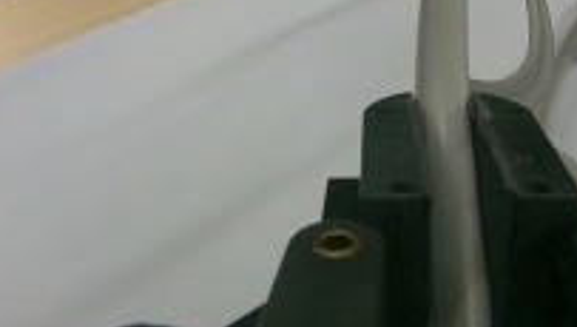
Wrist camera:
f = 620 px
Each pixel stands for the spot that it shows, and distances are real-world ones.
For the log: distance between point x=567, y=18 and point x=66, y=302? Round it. 0.36 m
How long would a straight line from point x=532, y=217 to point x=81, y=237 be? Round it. 0.28 m
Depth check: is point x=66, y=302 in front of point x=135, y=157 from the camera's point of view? yes
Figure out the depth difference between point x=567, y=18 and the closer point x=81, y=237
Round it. 0.09 m
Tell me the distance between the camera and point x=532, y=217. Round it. 0.07 m
